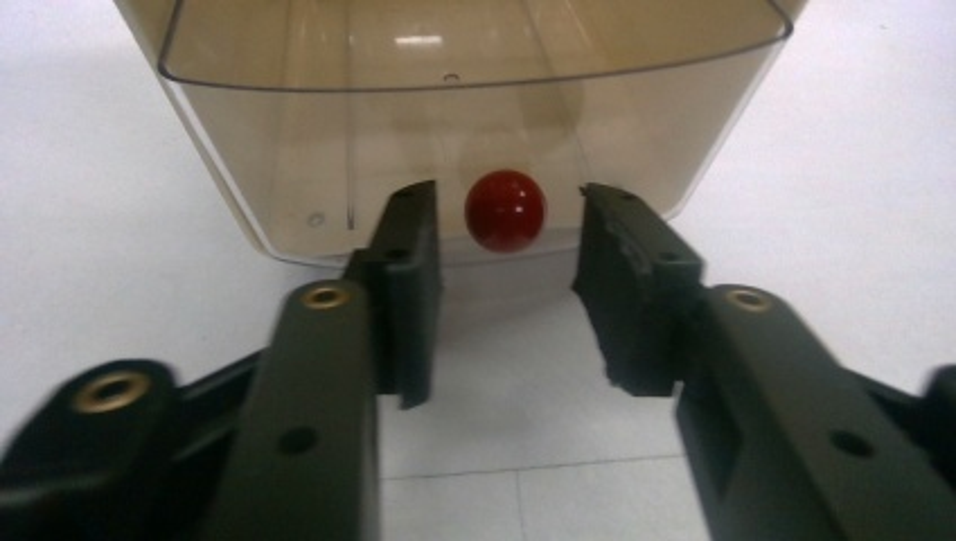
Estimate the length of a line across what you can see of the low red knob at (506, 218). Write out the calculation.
Real size ≈ 1.7 cm
Opposite edges: (506, 170), (506, 253)
Size in pixels = 253 − 170 = 83 px
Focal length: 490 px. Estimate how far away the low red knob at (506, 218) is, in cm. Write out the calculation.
Distance = focal length × real size ÷ size in pixels = 490 × 1.7 ÷ 83 = 10.0 cm
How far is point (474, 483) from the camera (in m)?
0.125
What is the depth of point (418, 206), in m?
0.103
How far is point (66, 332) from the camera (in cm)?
14.4
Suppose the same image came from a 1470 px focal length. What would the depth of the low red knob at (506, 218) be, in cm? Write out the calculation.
Distance = focal length × real size ÷ size in pixels = 1470 × 1.7 ÷ 83 = 30.1 cm
